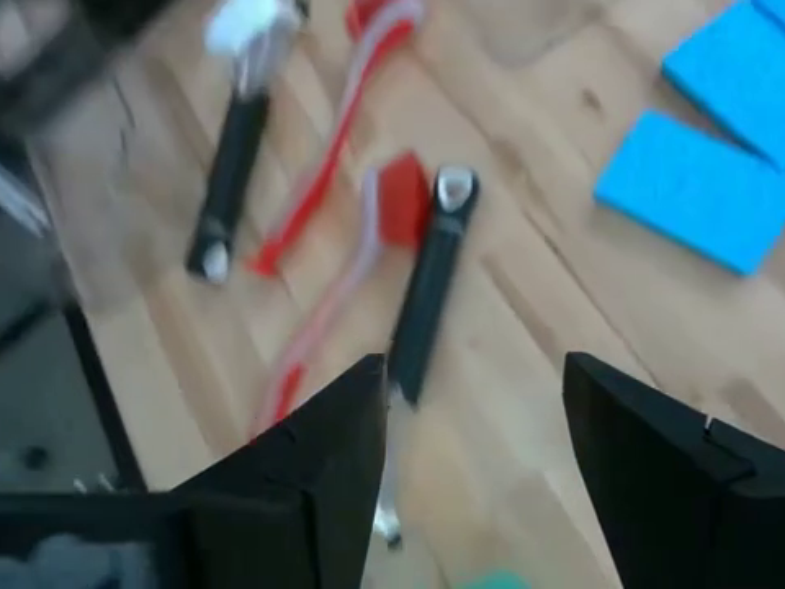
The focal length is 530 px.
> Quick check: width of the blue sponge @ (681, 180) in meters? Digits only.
0.065
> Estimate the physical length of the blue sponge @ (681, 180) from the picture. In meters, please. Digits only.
0.104
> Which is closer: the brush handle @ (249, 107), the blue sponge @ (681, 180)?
blue sponge
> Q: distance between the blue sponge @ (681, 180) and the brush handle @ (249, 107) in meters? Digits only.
0.332
